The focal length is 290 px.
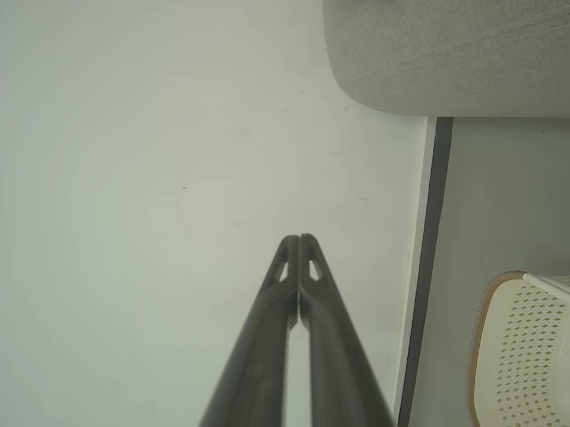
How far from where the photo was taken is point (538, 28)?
151mm

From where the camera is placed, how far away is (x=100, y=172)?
0.61 m

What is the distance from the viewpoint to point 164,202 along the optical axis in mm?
642

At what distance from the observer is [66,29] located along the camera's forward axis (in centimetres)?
54.3

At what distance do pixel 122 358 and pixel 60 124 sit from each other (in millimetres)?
546

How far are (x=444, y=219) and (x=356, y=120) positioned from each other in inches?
12.65

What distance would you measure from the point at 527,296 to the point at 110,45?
2.678 feet

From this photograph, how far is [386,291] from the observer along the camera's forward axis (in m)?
0.76

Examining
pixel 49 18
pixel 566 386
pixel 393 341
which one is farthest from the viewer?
pixel 393 341

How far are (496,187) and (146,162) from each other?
2.274 ft

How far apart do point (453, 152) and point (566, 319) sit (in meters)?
0.40

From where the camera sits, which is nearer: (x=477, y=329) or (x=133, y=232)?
(x=477, y=329)

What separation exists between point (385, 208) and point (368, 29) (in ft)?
1.50

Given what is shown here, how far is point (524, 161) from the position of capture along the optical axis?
1.560ft

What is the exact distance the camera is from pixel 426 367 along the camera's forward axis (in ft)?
2.47

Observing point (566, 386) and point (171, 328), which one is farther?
point (171, 328)

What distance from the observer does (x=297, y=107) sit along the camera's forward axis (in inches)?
24.35

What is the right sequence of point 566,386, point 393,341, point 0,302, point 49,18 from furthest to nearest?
point 393,341, point 0,302, point 49,18, point 566,386

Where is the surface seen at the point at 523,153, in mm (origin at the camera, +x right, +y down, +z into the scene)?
(415, -107, 475)

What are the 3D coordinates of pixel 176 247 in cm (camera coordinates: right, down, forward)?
(-24.0, 7.6, 66.9)

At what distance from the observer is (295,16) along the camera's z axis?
1.890 ft

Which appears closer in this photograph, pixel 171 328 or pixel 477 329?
pixel 477 329

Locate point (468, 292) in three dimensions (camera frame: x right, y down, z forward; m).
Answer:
(0.410, 0.175, 0.607)
